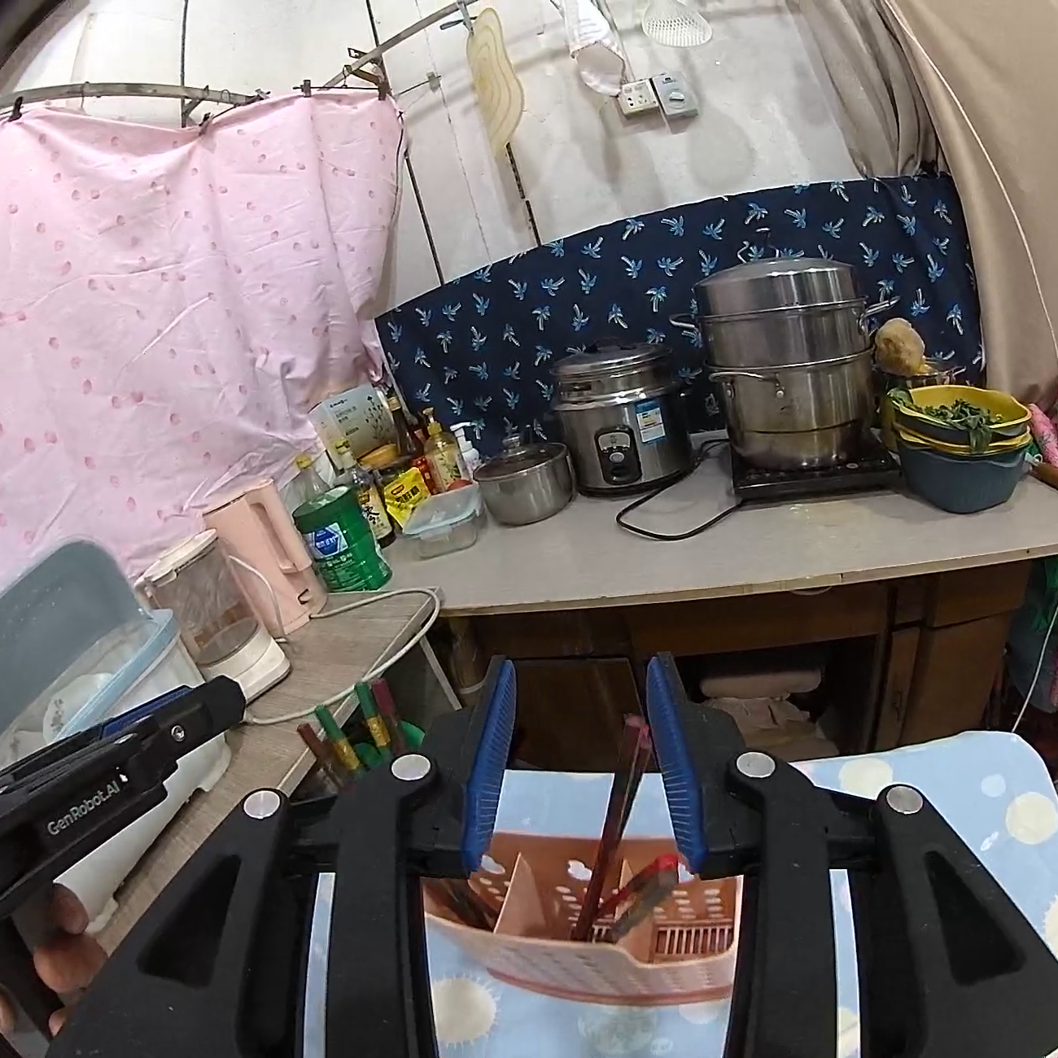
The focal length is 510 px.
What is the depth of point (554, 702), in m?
0.941
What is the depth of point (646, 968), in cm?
18.6
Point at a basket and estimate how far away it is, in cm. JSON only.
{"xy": [683, 931], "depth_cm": 27.4}
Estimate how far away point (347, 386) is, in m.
1.131
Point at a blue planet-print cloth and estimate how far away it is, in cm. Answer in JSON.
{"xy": [985, 780], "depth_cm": 28.1}
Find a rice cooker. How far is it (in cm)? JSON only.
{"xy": [619, 405], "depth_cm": 85.0}
